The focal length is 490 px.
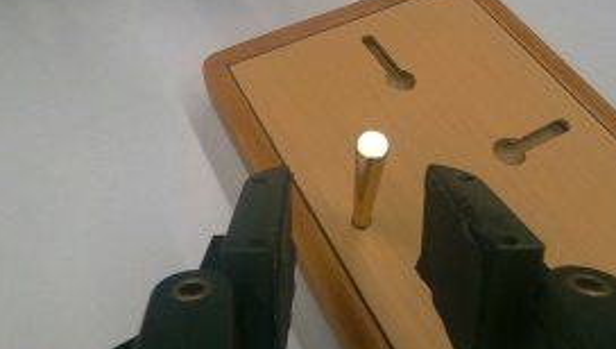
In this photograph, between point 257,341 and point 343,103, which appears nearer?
point 257,341

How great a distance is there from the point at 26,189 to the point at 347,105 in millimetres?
120

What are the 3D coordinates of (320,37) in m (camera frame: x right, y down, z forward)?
(0.005, -0.053, 0.191)

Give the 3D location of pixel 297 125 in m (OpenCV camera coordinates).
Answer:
(-0.003, -0.017, 0.169)

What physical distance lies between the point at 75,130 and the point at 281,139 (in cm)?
8.6

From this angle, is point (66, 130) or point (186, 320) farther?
point (66, 130)

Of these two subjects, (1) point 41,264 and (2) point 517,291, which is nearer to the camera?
(2) point 517,291

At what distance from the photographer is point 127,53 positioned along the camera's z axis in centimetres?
21.3

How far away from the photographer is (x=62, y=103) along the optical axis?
0.20 m

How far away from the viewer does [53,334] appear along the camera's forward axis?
0.15 m

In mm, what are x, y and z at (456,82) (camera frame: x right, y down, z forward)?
(55, -34, 180)

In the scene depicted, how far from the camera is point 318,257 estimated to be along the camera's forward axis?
149 mm

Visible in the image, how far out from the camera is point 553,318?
0.213ft

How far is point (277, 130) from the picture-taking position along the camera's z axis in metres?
0.17

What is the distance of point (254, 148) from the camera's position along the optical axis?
0.17m

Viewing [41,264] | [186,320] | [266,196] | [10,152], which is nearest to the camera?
[186,320]

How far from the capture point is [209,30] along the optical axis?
0.22 m

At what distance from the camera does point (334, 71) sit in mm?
182

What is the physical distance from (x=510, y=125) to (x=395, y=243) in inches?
2.48

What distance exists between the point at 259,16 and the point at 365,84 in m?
0.07

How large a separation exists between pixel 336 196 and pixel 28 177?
115 millimetres

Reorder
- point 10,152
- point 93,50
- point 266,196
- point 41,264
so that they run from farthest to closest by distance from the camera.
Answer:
point 93,50 > point 10,152 > point 41,264 > point 266,196
